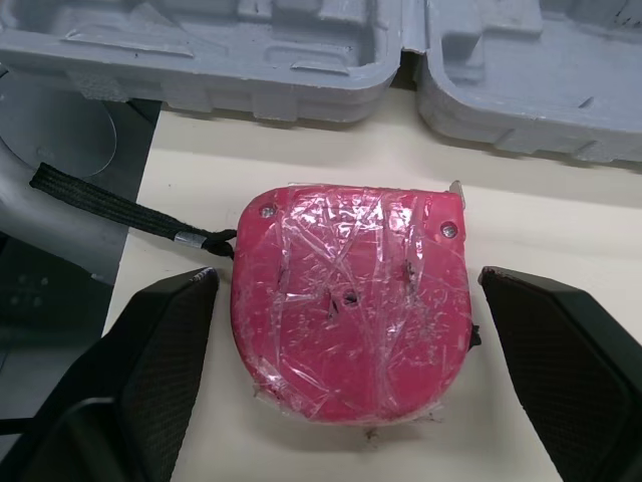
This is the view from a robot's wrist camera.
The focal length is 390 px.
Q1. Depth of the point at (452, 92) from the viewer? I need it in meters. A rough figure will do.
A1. roughly 0.10 meters

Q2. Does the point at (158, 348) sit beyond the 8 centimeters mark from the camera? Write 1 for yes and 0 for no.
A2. 0

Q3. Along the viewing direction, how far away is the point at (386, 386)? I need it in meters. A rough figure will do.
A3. roughly 0.08 meters

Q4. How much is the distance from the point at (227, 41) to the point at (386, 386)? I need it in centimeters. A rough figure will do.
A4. roughly 11 centimeters

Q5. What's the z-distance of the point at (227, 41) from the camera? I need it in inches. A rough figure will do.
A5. roughly 5 inches

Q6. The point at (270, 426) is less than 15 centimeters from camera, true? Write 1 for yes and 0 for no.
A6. 1

